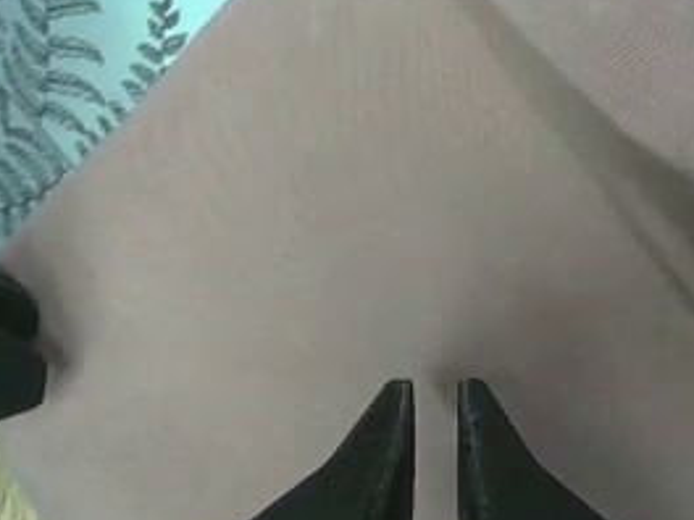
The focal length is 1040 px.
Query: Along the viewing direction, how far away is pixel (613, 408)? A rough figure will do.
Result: About 15 cm
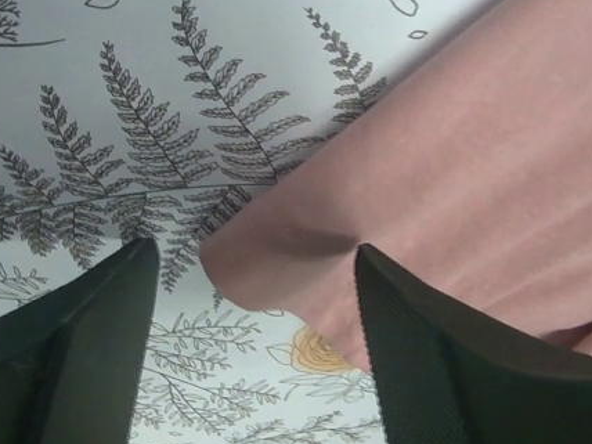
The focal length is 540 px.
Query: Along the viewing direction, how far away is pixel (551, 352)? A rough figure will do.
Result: About 8 cm
